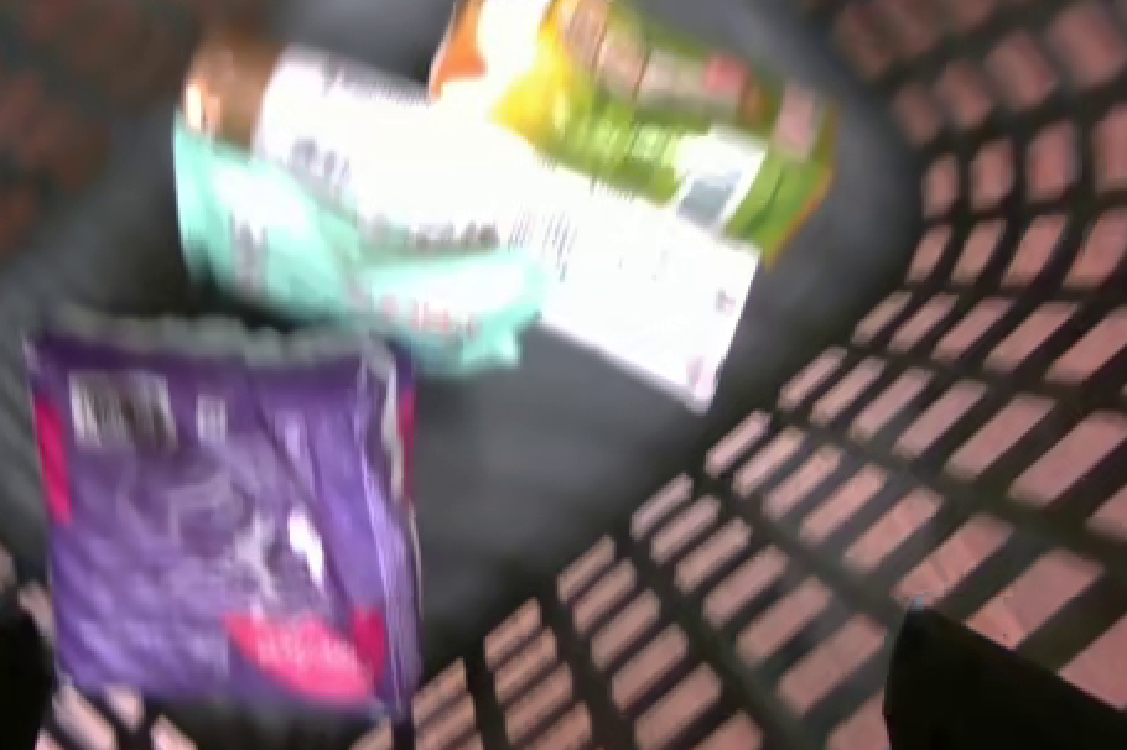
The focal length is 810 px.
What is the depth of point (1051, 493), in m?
0.173
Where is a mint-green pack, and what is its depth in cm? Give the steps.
Pixel: (286, 253)
Opposite edges: (180, 202), (521, 329)
Size in pixels = √((521 − 180)² + (329 − 202)²) = 364 px
Real size ≈ 12.4 cm
Depth = focal length × real size ÷ size in pixels = 810 × 12.4 ÷ 364 = 27.6 cm
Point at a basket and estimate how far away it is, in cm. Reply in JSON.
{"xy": [979, 471], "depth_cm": 19.4}
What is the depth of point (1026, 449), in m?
0.188
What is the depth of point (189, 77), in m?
0.270
